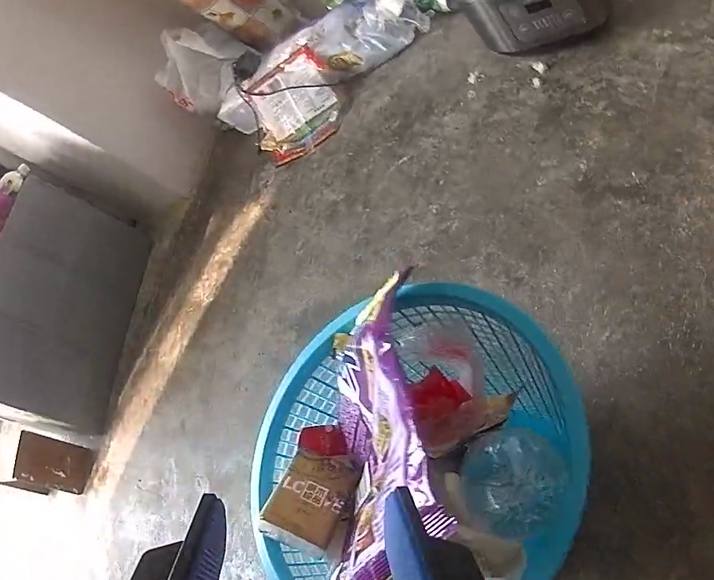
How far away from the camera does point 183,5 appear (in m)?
1.231

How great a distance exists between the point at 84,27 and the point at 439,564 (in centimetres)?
142.1

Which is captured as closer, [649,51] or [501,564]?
[501,564]

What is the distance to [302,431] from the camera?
38.5cm

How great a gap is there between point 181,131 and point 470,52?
806 mm

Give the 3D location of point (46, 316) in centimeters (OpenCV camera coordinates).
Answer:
(-72.4, 3.3, 98.7)

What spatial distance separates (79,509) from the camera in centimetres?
96.6

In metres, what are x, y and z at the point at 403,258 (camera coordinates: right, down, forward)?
(0.065, -0.044, 0.686)

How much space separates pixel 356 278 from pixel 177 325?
1.557 feet

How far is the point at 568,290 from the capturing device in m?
0.513

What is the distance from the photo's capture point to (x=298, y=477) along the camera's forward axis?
0.347m

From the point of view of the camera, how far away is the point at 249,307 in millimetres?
859

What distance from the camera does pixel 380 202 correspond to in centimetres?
76.9

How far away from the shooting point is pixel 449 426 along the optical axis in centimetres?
31.9

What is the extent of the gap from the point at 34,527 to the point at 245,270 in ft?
3.523

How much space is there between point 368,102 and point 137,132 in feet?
2.071

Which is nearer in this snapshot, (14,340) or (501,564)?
(501,564)

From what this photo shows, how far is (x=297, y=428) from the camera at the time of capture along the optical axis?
391 mm

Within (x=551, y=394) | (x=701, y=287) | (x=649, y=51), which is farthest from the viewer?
(x=649, y=51)

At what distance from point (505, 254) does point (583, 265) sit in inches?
3.99

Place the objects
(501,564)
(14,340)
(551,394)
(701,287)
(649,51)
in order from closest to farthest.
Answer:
(501,564) → (551,394) → (701,287) → (649,51) → (14,340)

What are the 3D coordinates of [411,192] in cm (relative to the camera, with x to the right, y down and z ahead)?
(8.3, -15.1, 73.7)

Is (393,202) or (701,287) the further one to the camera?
(393,202)
